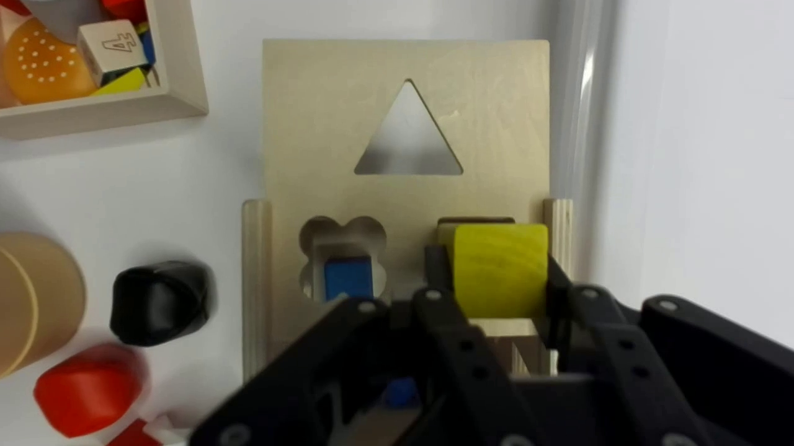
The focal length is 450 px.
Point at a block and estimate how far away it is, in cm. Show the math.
Pixel: (500, 273)
Endpoints: (452, 271), (547, 271)
Apparent span = 547 - 452 = 95 px
Physical span ~ 3.0 cm
Distance from the camera = focal length * physical span / apparent span = 450 * 3.0 / 95 = 14.2 cm
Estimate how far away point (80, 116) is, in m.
0.283
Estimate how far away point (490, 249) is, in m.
0.144
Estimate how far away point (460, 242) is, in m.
0.145
